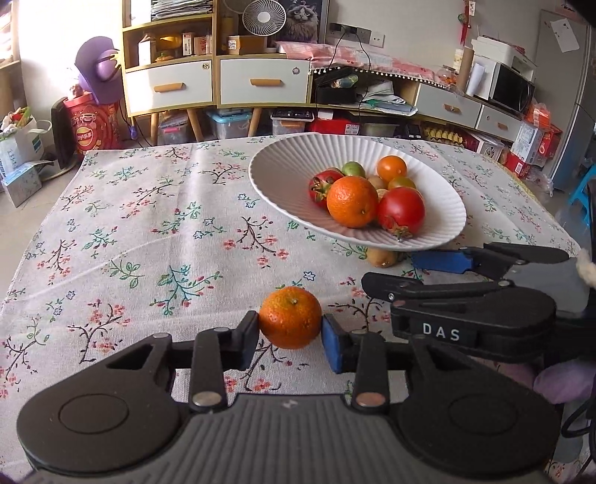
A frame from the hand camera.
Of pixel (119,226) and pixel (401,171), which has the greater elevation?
pixel (401,171)
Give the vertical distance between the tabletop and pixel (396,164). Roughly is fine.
about 44mm
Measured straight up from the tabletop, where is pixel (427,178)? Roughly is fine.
about 32mm
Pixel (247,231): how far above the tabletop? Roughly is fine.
about 0mm
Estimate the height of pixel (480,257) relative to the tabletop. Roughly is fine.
about 49mm
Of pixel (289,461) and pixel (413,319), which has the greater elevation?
pixel (289,461)
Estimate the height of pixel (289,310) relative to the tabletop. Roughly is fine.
about 40mm
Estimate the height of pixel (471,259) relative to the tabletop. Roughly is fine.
about 43mm
